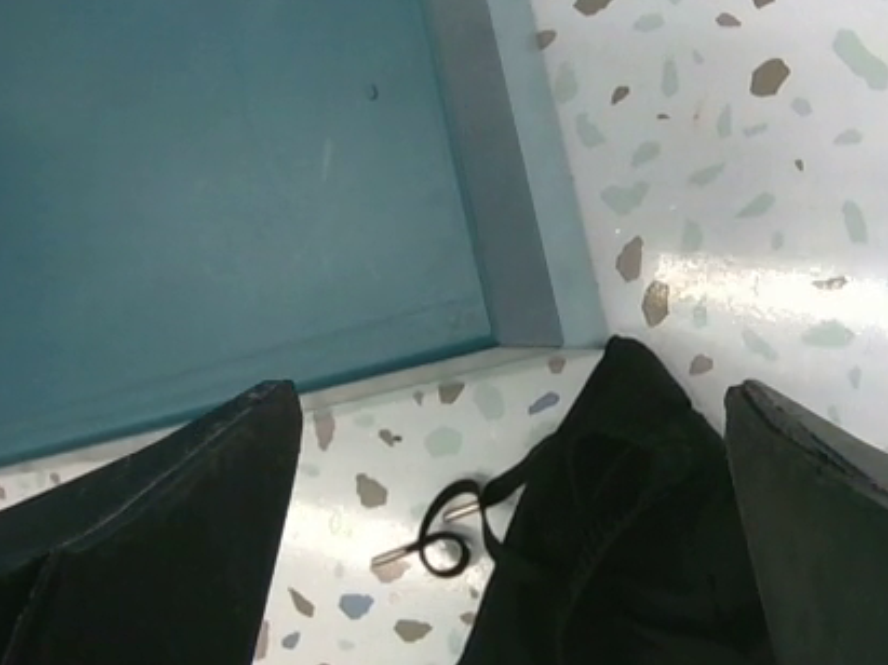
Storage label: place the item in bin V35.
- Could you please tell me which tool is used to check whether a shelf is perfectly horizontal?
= A spirit level
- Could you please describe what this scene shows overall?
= A teal, shallow box or tray with a raised rim sits on a pale surface speckled with brown, green and bluish chips. Next to it lies a piece of black fabric with a cord that has metal tips. Two dark gripper fingers reach in from the lower left and right.
- Does the teal box at (156, 87) lie closer than 90 mm to the tips of the claw?
= no
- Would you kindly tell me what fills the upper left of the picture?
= A teal box or tray
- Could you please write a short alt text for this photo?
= A robot gripper hovers over dark cloth beside an open container on a speckled surface.
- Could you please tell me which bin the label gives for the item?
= The label gives bin V35.
